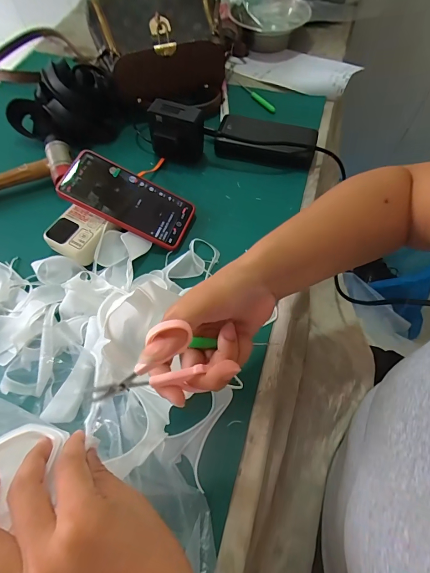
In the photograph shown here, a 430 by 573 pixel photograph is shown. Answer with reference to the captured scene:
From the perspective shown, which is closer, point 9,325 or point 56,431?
point 56,431

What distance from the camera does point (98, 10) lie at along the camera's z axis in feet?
1.824

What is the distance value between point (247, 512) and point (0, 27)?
78.20 inches

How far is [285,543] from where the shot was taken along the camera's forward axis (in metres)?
0.361

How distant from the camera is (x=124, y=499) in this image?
0.637 ft

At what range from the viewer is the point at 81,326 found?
36.1cm

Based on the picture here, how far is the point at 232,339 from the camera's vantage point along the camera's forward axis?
25.8cm

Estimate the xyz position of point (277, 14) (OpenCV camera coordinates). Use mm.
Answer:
(128, -559, 664)

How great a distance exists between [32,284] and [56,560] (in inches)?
12.66

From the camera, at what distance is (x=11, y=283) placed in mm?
412

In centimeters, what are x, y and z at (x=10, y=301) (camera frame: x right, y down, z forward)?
(-25.1, 1.9, 39.6)

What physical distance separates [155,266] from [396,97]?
34.88 inches

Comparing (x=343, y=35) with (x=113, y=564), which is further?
(x=343, y=35)

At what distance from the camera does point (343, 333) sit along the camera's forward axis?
18.83 inches

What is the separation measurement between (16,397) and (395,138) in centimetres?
123.3

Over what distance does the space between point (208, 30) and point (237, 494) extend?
67.6cm

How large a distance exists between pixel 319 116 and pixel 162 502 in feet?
1.969

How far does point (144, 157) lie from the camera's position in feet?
1.736

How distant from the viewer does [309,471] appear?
37.5cm

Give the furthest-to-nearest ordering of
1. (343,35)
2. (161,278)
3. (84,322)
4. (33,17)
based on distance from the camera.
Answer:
(33,17) → (343,35) → (161,278) → (84,322)

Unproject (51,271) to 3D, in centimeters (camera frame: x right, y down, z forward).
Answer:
(-21.0, -2.0, 41.6)

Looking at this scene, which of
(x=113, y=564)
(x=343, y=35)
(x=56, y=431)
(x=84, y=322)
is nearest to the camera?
(x=113, y=564)
